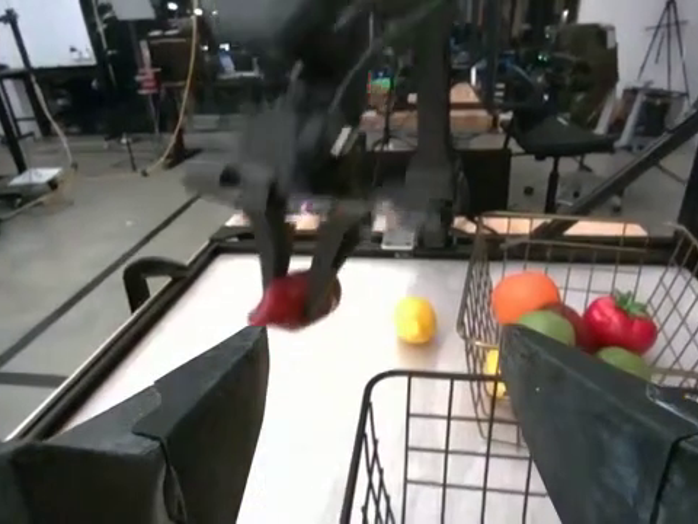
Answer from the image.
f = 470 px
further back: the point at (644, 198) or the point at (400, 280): the point at (644, 198)
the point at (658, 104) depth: 3632 millimetres
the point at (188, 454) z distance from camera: 64 millimetres
